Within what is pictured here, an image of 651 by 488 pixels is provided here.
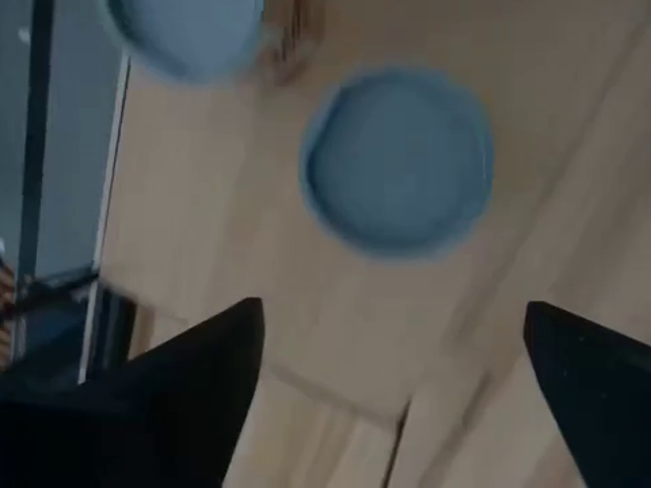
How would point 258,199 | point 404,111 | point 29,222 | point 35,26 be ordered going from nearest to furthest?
point 404,111
point 258,199
point 35,26
point 29,222

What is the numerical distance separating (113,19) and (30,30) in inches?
58.94

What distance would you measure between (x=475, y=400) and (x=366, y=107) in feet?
0.669

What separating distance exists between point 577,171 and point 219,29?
17.7cm

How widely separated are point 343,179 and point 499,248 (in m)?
0.125

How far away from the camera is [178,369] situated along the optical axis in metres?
0.070

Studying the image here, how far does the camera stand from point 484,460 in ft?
0.901

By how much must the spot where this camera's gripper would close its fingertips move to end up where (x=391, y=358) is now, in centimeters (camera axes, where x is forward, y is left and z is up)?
(11.6, -1.4, -3.9)

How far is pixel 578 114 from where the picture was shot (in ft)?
0.669

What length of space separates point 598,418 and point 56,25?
5.038 feet

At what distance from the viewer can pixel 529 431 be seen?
259mm

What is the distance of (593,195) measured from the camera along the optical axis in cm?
21.1

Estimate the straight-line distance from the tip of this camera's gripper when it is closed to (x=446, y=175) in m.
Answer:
0.055

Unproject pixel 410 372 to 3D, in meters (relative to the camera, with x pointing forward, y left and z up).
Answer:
(0.222, -0.044, -0.066)

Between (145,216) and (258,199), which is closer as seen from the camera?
(258,199)

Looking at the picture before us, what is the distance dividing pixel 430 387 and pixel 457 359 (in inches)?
1.06

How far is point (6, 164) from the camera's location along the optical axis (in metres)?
1.515

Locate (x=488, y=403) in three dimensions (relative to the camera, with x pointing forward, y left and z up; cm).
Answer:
(26.3, -10.2, -9.9)

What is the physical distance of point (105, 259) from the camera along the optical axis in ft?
0.881

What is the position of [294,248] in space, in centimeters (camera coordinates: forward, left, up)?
(22.5, 1.5, -0.2)

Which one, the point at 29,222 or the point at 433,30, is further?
the point at 29,222

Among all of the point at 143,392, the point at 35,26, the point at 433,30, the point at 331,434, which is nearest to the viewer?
the point at 143,392

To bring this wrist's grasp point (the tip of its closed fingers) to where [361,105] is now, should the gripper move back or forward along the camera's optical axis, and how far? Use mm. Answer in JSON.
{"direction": "forward", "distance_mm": 36}

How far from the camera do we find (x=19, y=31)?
135.2 cm

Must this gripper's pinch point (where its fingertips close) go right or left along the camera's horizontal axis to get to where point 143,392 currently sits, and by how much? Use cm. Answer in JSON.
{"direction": "left", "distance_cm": 4.5}

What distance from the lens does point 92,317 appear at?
0.331 metres

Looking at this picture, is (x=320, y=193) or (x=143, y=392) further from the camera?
(x=320, y=193)
